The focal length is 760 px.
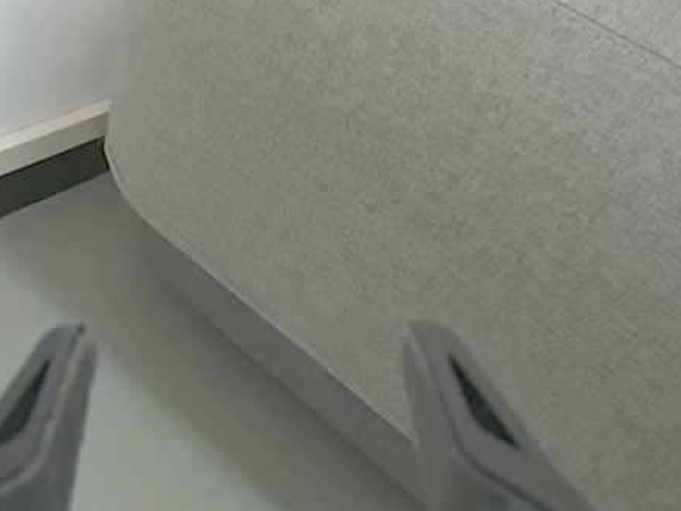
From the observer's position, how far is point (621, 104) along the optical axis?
30.7 cm

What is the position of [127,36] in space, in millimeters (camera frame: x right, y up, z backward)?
(-124, 128, -430)

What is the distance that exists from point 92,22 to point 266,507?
37.7cm

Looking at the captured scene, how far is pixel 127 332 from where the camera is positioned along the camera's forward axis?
0.54 meters

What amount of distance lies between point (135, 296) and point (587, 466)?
0.35 meters

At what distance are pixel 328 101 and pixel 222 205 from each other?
10.1 cm

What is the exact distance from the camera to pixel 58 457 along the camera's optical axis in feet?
0.26

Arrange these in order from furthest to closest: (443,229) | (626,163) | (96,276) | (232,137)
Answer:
(96,276), (232,137), (443,229), (626,163)

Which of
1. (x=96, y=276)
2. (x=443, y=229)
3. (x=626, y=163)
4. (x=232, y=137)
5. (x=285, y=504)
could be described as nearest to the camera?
(x=626, y=163)

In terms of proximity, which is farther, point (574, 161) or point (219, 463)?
point (219, 463)

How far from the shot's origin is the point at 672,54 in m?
0.31

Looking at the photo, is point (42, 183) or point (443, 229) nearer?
point (443, 229)

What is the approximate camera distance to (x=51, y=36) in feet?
1.74

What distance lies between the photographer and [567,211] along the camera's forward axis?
317 millimetres

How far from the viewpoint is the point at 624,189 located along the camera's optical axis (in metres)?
0.31

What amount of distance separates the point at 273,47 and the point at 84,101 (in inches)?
11.55

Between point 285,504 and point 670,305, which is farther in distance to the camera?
point 285,504

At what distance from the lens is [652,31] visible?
1.023 ft

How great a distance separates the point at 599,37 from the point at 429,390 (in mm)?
255

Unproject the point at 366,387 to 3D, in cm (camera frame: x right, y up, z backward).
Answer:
(1.3, -7.3, -42.0)

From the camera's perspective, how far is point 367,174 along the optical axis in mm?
359

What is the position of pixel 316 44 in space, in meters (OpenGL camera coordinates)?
(-0.012, 0.098, -0.355)

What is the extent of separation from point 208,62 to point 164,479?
0.26 metres
